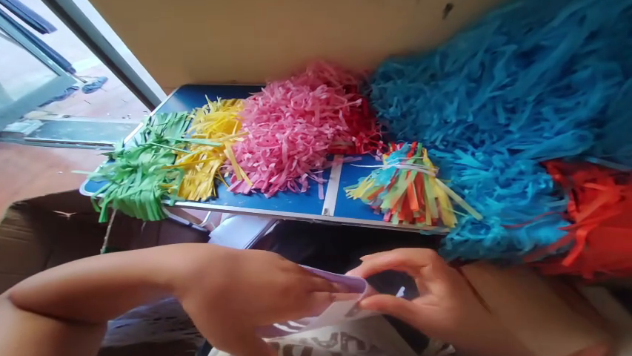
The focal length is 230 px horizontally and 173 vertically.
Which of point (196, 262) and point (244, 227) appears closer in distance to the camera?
point (196, 262)

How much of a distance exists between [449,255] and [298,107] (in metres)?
0.543

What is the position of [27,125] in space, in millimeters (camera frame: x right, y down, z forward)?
(-1836, -444, 1448)

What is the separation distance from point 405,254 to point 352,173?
0.341 metres

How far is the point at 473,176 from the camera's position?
0.458 metres

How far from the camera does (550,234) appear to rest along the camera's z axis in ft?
1.276

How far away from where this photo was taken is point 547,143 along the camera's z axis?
1.406 ft

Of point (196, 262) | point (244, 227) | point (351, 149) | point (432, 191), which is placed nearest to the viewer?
point (196, 262)

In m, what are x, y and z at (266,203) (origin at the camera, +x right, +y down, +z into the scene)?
(-0.102, 0.072, 0.474)

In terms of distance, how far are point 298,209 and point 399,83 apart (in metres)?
0.466

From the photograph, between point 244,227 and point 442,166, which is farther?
point 244,227

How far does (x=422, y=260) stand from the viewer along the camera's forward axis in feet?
0.597

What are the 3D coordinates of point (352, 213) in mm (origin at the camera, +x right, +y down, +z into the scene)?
(68, 92, 446)

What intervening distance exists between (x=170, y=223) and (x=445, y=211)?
2.687 feet

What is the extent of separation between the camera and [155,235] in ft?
2.230

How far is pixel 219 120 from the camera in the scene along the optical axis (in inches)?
24.08

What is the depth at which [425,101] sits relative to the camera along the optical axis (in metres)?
0.570

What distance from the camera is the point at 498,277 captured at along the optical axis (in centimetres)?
55.8

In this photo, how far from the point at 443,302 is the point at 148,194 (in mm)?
566

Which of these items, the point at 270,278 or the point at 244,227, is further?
the point at 244,227

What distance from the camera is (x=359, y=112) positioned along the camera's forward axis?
58.0 cm

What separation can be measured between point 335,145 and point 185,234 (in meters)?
0.704

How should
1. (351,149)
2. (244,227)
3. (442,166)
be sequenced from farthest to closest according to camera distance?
(244,227), (351,149), (442,166)
